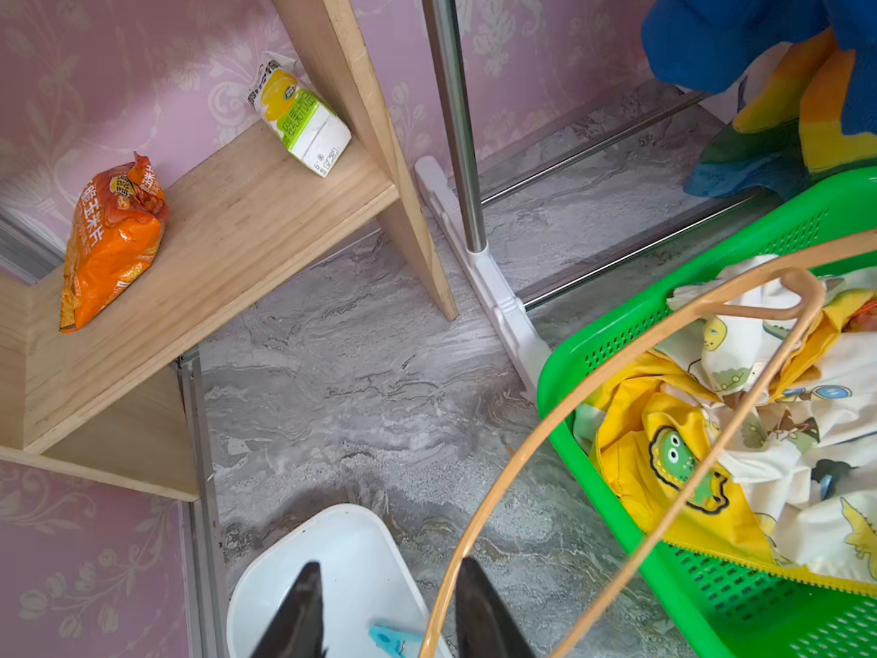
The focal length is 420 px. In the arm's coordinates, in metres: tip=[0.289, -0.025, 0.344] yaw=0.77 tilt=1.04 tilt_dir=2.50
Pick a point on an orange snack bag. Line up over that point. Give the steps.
Orange snack bag: pixel (123, 210)
Going straight down, the gripper lands at: (494, 606)
Error right in the image ≈ -0.250 m
Error up in the image ≈ 0.265 m
Image right, in the arm's axes = (cos(yaw), sin(yaw)) = (cos(0.77), sin(0.77)) = (0.718, 0.696)
Image up, in the arm's axes = (-sin(yaw), cos(yaw)) = (-0.696, 0.718)
Move = error right × image right + error up × image up = -0.250 × (0.718, 0.696) + 0.265 × (-0.696, 0.718) = (-0.364, 0.016) m
Goal = tip + move = (0.289, -0.025) + (-0.364, 0.016) = (-0.075, -0.009) m
Length of the move = √((-0.364)² + 0.016²) = 0.364 m
Lined up to begin with (within 0.02 m)? 0.364 ≥ 0.02, so no
